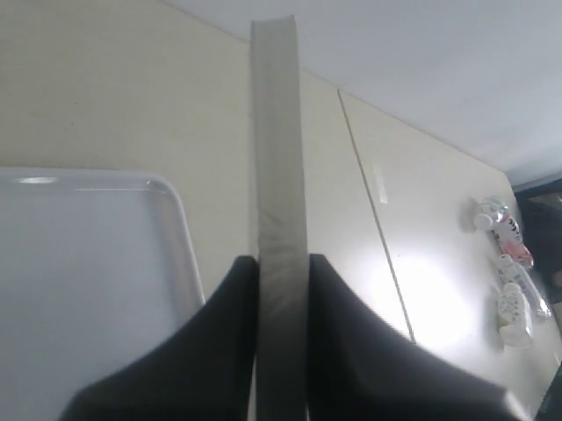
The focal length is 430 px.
the depth at the point at (x=19, y=350)?
=> 25.5 cm
the depth at the point at (x=200, y=291)?
=> 36.3 cm
the depth at the point at (x=129, y=259)?
=> 33.0 cm
the depth at the point at (x=42, y=353)?
=> 26.4 cm
the depth at the point at (x=43, y=331)?
=> 26.9 cm
the depth at the point at (x=280, y=404)?
=> 9.7 cm
What depth does the camera see the point at (x=28, y=323) at?
=> 26.4 cm
